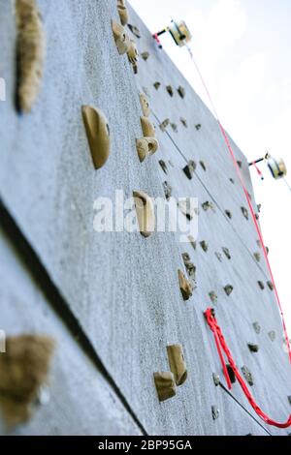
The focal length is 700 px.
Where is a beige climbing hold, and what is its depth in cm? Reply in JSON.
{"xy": [97, 135], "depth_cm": 152.1}
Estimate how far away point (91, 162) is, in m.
1.532
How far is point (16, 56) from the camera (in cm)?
127.0
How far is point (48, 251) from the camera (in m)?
1.237
